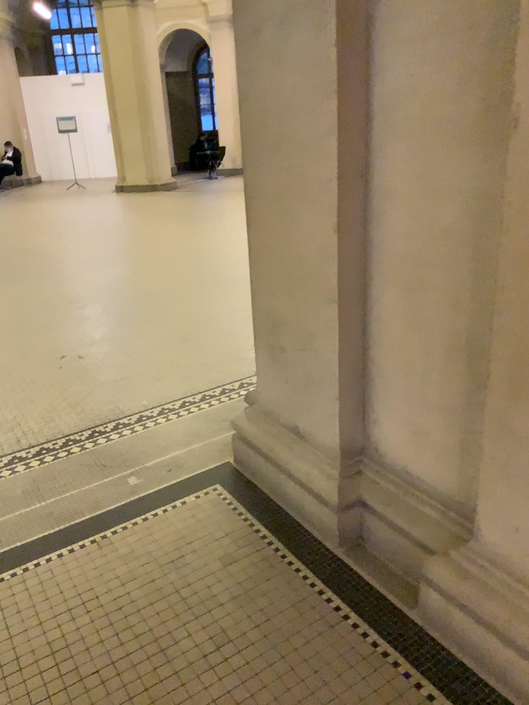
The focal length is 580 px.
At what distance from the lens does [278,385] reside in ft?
7.45

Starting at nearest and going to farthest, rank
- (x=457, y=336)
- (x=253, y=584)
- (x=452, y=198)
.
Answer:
(x=452, y=198) < (x=457, y=336) < (x=253, y=584)

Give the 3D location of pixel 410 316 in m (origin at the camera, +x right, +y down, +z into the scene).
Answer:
(0.43, -0.08, 1.71)

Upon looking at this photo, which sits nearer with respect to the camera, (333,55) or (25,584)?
(333,55)

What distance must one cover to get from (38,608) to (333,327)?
1.28m

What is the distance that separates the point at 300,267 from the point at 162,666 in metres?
1.26

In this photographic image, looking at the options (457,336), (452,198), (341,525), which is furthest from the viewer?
(341,525)

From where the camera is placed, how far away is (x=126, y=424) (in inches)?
116

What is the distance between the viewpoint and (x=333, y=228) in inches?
69.5

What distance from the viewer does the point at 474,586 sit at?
1.53m

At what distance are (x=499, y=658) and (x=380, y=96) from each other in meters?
1.50

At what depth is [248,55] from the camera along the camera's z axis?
189 centimetres

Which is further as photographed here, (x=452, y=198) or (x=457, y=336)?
(x=457, y=336)

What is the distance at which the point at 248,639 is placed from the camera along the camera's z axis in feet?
5.47

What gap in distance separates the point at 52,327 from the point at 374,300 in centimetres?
327

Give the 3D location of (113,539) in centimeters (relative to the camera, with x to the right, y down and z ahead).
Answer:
(-54, 71, 211)

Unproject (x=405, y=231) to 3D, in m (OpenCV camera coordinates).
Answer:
(0.40, -0.32, 1.65)

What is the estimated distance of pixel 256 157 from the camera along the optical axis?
6.57 feet

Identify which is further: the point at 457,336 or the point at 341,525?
the point at 341,525

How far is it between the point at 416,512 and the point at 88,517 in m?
1.24

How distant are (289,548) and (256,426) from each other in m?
0.54

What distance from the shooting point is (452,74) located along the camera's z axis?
1.39 m

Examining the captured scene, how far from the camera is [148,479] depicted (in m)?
2.48
